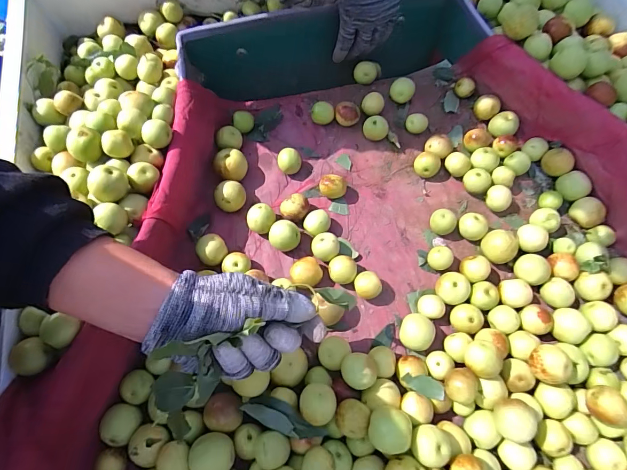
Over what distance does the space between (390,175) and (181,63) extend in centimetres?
30.9

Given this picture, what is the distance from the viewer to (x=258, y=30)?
50.6cm

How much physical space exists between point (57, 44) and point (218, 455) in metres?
0.616

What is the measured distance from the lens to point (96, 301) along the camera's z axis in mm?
251

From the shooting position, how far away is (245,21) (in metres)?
0.498

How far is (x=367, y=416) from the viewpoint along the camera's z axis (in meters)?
0.342

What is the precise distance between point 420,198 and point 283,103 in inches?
9.46

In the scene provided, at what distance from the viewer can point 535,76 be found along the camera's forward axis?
432 millimetres

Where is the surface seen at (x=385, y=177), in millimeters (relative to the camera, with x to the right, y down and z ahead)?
(95, -76, 493)

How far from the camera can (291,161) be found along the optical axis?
19.12 inches

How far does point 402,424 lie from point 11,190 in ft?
1.140

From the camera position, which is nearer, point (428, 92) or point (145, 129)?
point (145, 129)

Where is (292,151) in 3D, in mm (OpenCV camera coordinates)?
(-27, -109, 486)

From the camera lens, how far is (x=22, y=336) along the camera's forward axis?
0.349 metres

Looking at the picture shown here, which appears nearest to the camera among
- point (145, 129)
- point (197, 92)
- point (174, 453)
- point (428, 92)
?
point (174, 453)

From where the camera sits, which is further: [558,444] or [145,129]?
[145,129]

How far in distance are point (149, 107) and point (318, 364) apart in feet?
1.131

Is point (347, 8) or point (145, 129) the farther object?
point (347, 8)

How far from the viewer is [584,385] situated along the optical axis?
37.4cm

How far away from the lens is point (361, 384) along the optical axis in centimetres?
35.4

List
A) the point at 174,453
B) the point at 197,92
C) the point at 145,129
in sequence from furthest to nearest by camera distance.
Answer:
the point at 197,92 → the point at 145,129 → the point at 174,453

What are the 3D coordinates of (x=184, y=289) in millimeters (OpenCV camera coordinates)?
(-90, 38, 260)

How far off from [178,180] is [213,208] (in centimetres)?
6.0
